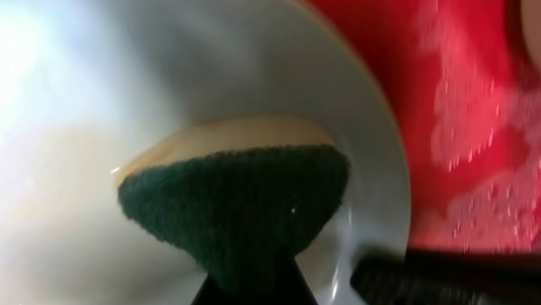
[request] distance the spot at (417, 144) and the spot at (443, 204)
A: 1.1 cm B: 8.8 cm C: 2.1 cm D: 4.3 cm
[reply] D
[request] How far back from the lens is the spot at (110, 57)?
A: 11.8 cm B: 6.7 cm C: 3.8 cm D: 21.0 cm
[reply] B
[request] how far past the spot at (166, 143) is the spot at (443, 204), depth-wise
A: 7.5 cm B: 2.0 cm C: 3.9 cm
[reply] A
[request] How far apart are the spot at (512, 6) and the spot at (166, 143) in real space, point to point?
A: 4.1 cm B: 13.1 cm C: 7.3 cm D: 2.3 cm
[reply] B
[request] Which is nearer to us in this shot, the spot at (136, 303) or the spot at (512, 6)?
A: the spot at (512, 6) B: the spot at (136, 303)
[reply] B
